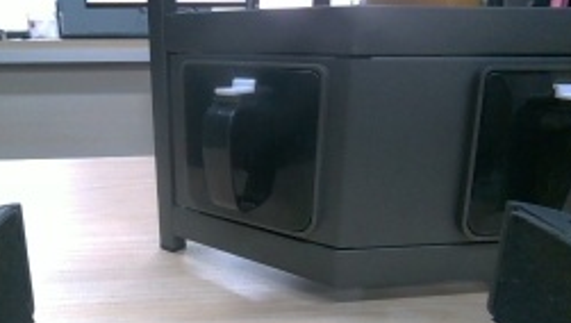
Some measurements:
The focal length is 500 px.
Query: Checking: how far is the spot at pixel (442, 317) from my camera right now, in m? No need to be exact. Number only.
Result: 0.23
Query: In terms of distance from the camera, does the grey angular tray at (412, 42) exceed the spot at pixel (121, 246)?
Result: No
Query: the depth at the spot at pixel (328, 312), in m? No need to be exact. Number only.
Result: 0.23
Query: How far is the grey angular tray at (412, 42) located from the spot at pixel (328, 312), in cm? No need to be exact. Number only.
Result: 12
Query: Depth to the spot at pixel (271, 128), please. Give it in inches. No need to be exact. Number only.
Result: 9
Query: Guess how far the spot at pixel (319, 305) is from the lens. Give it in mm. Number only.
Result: 235
